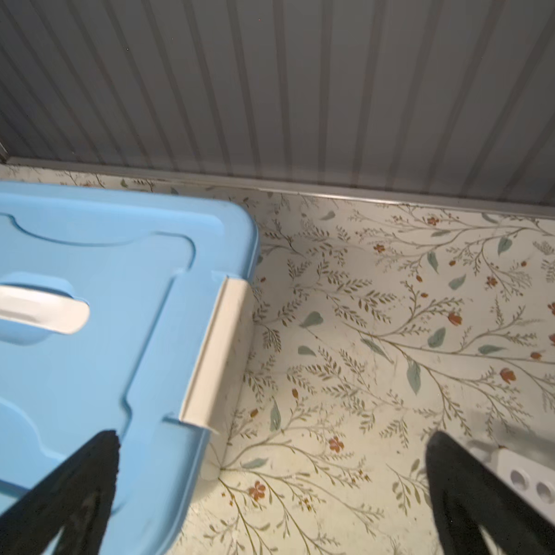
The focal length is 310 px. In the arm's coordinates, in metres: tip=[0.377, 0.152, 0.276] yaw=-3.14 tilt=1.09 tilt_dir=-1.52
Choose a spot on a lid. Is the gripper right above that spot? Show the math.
Lid: at (25, 338)
Where the gripper would land: (296, 490)
Error right in the image ~ -0.186 m
Error up in the image ~ 0.081 m
Image right, in the arm's axes = (cos(yaw), sin(yaw)) = (cos(-3.14), sin(-3.14)) = (-1.000, -0.002)
Image up, in the arm's axes = (-sin(yaw), cos(yaw)) = (0.002, -1.000)
Move = error right * image right + error up * image up = -0.186 * (-1.000, -0.002) + 0.081 * (0.002, -1.000) = (0.186, -0.081) m
New position = tip + move = (0.377, 0.152) + (0.186, -0.081) = (0.563, 0.071) m
Distance to move = sqrt(0.186**2 + (-0.081)**2) = 0.203 m
Lined up (within 0.02 m)? 0.203 >= 0.02, so no
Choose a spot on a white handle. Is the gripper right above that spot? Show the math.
White handle: at (40, 309)
Where the gripper would land: (296, 490)
Error right in the image ~ -0.182 m
Error up in the image ~ 0.102 m
Image right, in the arm's axes = (cos(yaw), sin(yaw)) = (cos(-3.14), sin(-3.14)) = (-1.000, -0.002)
Image up, in the arm's axes = (-sin(yaw), cos(yaw)) = (0.002, -1.000)
Move = error right * image right + error up * image up = -0.182 * (-1.000, -0.002) + 0.102 * (0.002, -1.000) = (0.182, -0.102) m
New position = tip + move = (0.377, 0.152) + (0.182, -0.102) = (0.559, 0.050) m
Distance to move = sqrt(0.182**2 + (-0.102)**2) = 0.209 m
Lined up (within 0.02 m)? 0.209 >= 0.02, so no
